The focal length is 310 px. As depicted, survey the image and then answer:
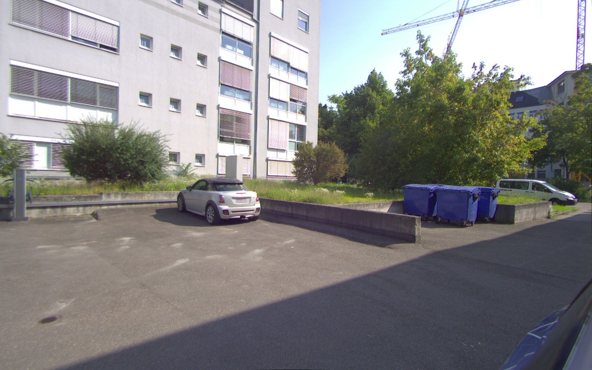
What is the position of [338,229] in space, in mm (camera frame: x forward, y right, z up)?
(8110, 1236, -1221)

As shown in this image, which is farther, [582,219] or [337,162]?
[337,162]

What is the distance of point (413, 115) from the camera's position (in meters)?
18.1

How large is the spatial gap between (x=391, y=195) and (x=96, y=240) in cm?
1144

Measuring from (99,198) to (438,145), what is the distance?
14.7 metres

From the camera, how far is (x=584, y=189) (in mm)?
32300

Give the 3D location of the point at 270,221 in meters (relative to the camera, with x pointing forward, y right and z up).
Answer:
(9.98, -0.71, -1.25)

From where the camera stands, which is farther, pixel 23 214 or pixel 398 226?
pixel 23 214

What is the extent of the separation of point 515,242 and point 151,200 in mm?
11968

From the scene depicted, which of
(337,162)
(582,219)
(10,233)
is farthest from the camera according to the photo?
(337,162)

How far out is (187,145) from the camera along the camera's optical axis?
18.8 metres

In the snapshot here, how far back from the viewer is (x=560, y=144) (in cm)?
3466

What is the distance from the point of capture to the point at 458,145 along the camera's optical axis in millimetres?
16563

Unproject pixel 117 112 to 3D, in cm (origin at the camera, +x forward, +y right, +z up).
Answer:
(1611, -922, 351)

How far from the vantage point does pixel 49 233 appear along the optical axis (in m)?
7.36

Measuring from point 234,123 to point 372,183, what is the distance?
402 inches

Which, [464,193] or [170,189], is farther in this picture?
[170,189]

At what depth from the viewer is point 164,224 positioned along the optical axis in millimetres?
8973

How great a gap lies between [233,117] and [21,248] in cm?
1614

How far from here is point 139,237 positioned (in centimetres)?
721

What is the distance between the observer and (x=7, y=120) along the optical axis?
1302cm

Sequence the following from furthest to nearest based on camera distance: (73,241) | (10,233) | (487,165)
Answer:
(487,165) > (10,233) > (73,241)

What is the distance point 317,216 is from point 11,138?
39.6 feet
